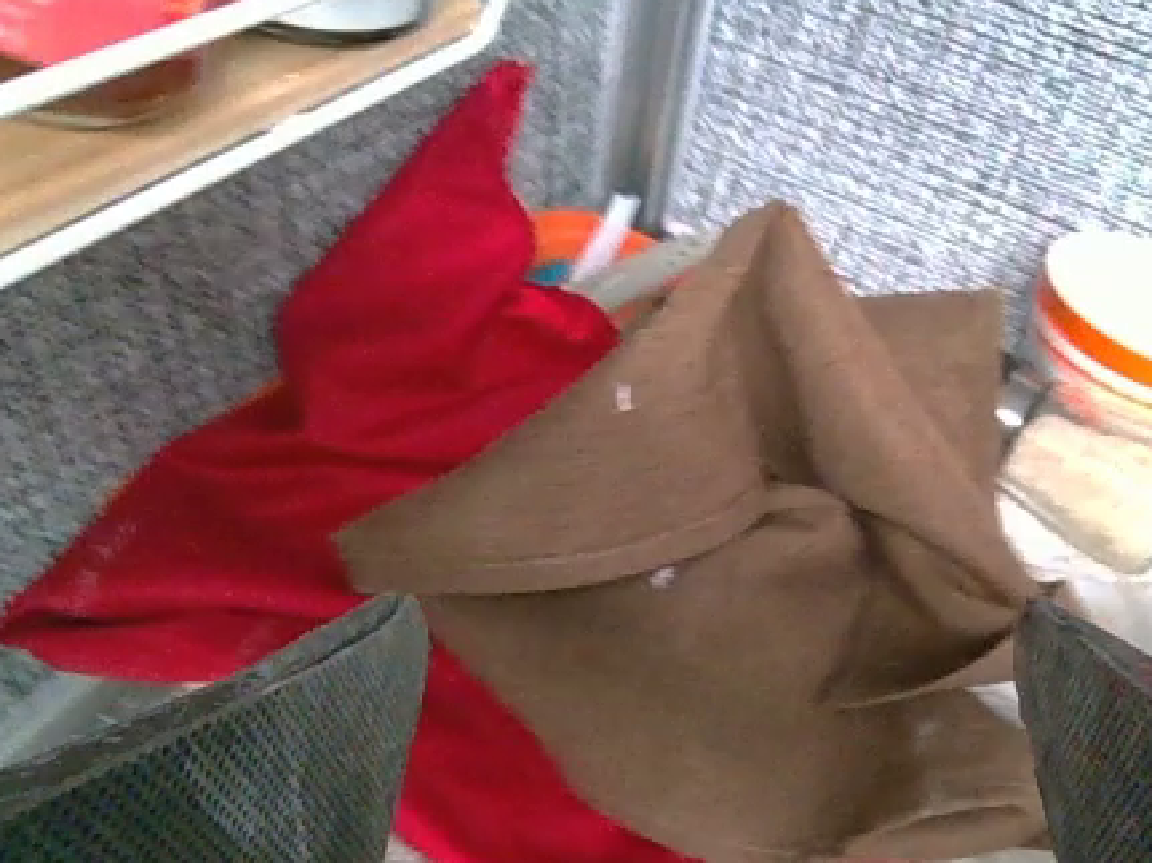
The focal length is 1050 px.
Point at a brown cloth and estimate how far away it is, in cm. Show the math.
Position in the image: (731, 570)
Opposite edges: (364, 587), (994, 516)
Span in pixels = √((994 - 364)² + (587 - 516)²) = 634 px
Real span ≈ 20.3 cm
Distance = focal length × real span / span in pixels = 1050 × 20.3 / 634 = 33.6 cm
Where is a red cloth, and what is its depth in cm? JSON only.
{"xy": [420, 348], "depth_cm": 42.2}
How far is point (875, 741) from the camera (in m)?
0.350
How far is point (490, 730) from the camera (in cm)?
33.0
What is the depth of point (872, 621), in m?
0.384
